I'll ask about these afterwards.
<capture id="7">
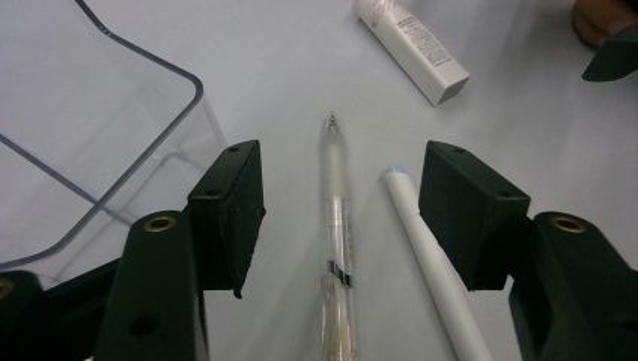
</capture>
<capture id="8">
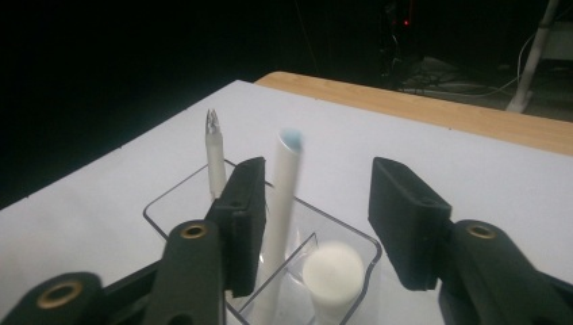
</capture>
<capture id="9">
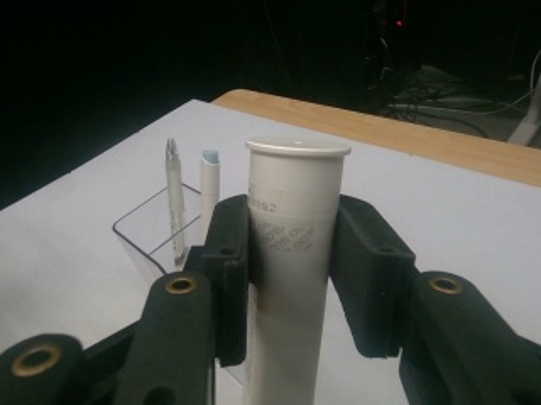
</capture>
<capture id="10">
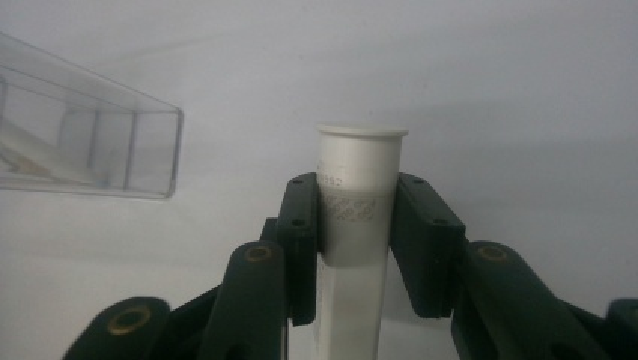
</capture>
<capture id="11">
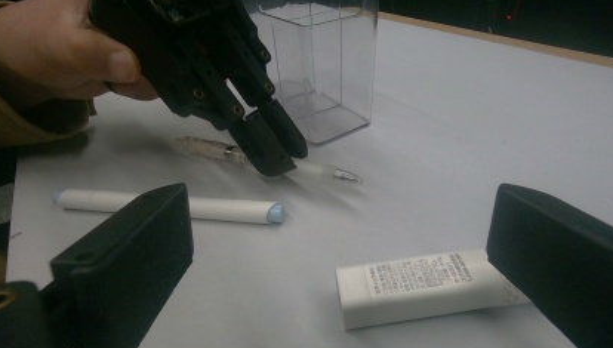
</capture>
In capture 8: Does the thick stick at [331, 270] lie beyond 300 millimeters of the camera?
nope
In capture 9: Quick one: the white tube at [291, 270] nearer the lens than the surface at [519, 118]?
yep
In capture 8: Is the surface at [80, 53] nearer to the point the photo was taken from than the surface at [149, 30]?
yep
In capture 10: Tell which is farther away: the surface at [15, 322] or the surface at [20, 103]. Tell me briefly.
The surface at [15, 322].
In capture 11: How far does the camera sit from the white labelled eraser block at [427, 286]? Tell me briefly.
125 millimeters.
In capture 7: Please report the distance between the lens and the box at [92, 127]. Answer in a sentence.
The camera is 189 millimeters from the box at [92, 127].
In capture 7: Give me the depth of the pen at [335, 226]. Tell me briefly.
165 millimeters or so.
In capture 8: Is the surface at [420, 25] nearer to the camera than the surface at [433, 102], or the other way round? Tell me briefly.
The surface at [433, 102], by the look of it.
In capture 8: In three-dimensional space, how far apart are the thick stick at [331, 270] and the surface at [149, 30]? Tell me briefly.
Estimated: 728 millimeters.
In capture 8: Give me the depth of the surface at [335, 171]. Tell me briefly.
325 millimeters.
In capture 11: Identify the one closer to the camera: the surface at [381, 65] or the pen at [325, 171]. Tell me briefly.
the pen at [325, 171]
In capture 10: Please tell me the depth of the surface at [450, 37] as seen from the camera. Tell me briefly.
Roughly 148 millimeters.
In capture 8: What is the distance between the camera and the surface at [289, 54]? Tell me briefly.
1473 millimeters.
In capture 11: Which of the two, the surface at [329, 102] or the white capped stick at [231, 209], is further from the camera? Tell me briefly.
The surface at [329, 102].
